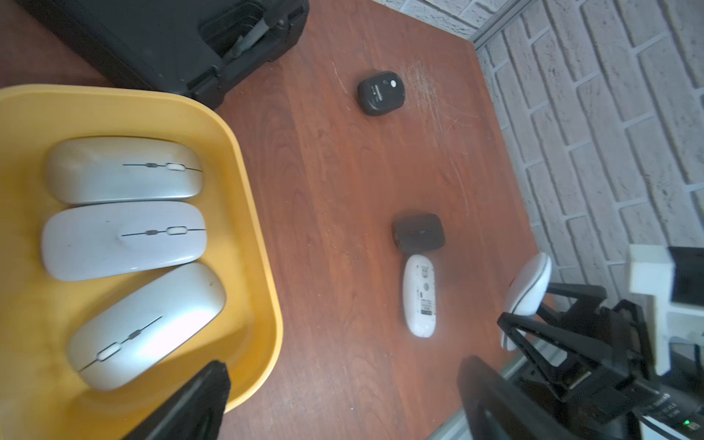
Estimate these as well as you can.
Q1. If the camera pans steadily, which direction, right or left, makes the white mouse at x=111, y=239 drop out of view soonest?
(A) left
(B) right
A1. (B) right

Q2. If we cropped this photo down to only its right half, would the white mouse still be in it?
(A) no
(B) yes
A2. (A) no

